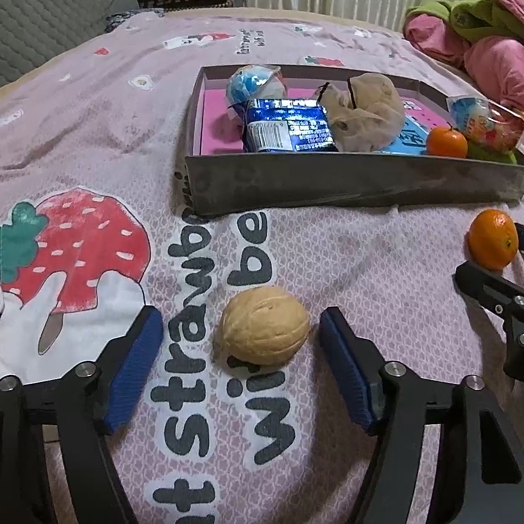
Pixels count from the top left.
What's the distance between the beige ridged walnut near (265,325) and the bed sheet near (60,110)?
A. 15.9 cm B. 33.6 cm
B
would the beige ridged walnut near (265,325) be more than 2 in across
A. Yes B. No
B
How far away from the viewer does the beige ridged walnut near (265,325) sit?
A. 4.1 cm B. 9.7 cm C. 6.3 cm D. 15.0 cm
B
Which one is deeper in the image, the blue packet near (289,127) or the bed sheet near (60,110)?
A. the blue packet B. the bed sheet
B
